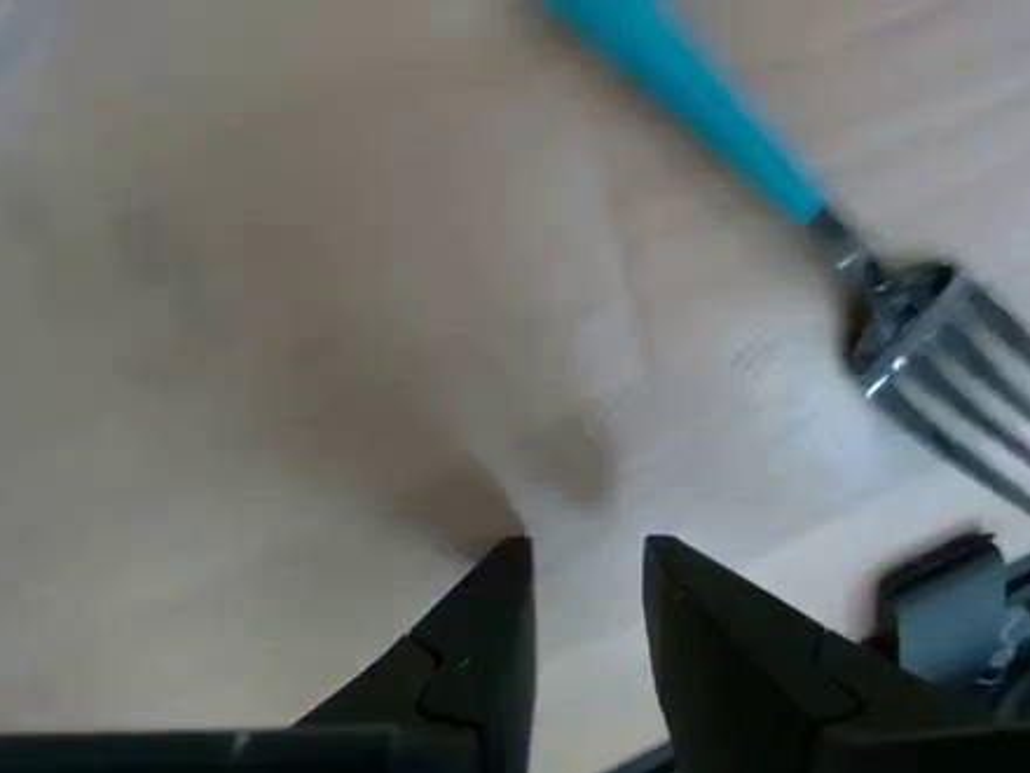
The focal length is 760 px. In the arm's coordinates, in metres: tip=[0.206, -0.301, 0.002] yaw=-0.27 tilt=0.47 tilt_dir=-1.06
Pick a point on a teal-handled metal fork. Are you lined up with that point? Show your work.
Teal-handled metal fork: pixel (902, 308)
Going straight down, the gripper lands at: (553, 511)
Error right in the picture: about 0.054 m
Error up in the picture: about 0.027 m
Picture right, in the arm's axes = (cos(yaw), sin(yaw)) = (cos(-0.27), sin(-0.27)) = (0.964, -0.267)
Picture up, in the arm's axes = (-sin(yaw), cos(yaw)) = (0.267, 0.964)
Move = error right * picture right + error up * picture up = 0.054 * (0.964, -0.267) + 0.027 * (0.267, 0.964) = (0.059, 0.012) m
Goal = tip + move = (0.206, -0.301) + (0.059, 0.012) = (0.265, -0.289) m
Length of the move = sqrt(0.059^2 + 0.012^2) = 0.060 m
Lined up (within 0.02 m)? 0.060 >= 0.02, so no
